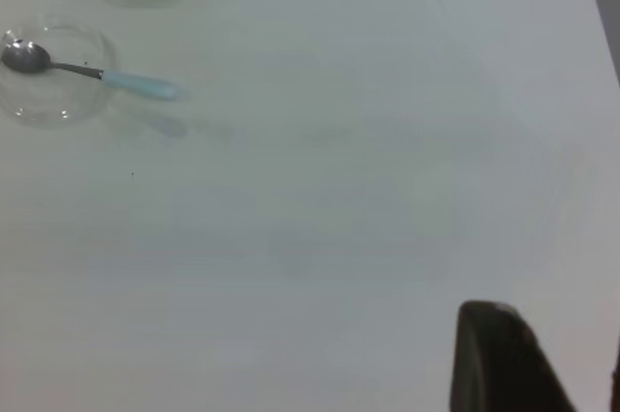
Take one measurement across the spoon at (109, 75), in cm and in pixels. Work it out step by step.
Real size ≈ 12.7 cm
Edges: (3, 52), (179, 91)
Size in the image = √((179 − 3)² + (91 − 52)²) = 180 px
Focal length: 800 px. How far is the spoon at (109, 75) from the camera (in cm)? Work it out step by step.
Distance from the camera = focal length × real size / size in the image = 800 × 12.7 / 180 = 56.4 cm
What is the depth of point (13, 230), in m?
0.504
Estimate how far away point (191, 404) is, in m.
0.451
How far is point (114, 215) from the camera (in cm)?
51.0
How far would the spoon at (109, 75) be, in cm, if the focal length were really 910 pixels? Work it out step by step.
Distance from the camera = focal length × real size / size in the image = 910 × 12.7 / 180 = 64.2 cm
